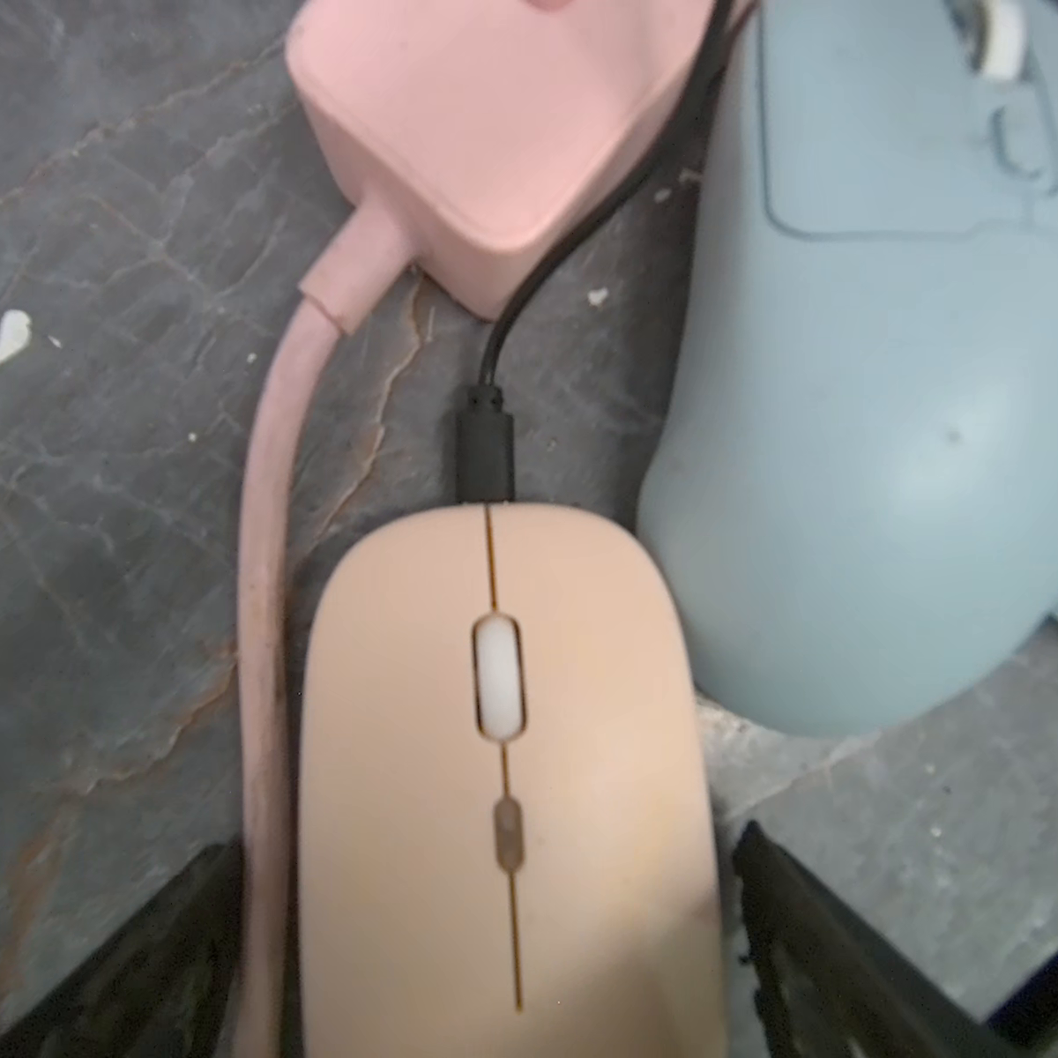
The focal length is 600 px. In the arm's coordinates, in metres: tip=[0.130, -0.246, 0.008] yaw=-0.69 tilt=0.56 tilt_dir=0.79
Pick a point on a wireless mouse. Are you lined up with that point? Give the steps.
Wireless mouse: pixel (507, 778)
Spot straight below the gripper: (488, 868)
Offset right in the image ≈ 0.000 m
Offset up in the image ≈ 0.018 m
Image right, in the arm's axes = (cos(yaw), sin(yaw)) = (cos(-0.69), sin(-0.69)) = (0.771, -0.637)
Image up, in the arm's axes = (-sin(yaw), cos(yaw)) = (0.637, 0.771)
Move = offset right · image right + offset up · image up = 0.000 · (0.771, -0.637) + 0.018 · (0.637, 0.771) = (0.011, 0.014) m
Goal = tip + move = (0.130, -0.246) + (0.011, 0.014) = (0.141, -0.232) m
Distance to move = √(0.011² + 0.014²) = 0.018 m
Lined up (within 0.02 m)? 0.018 < 0.02, so yes
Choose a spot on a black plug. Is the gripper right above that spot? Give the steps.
Black plug: pixel (485, 449)
Spot straight below the gripper: (488, 868)
Offset right in the image ≈ -0.001 m
Offset up in the image ≈ 0.064 m
Image right, in the arm's axes = (cos(yaw), sin(yaw)) = (cos(-0.69), sin(-0.69)) = (0.771, -0.637)
Image up, in the arm's axes = (-sin(yaw), cos(yaw)) = (0.637, 0.771)
Move = offset right · image right + offset up · image up = -0.001 · (0.771, -0.637) + 0.064 · (0.637, 0.771) = (0.040, 0.050) m
Goal = tip + move = (0.130, -0.246) + (0.040, 0.050) = (0.170, -0.196) m
Distance to move = √(0.040² + 0.050²) = 0.064 m
Lined up (within 0.02 m)? 0.064 ≥ 0.02, so no
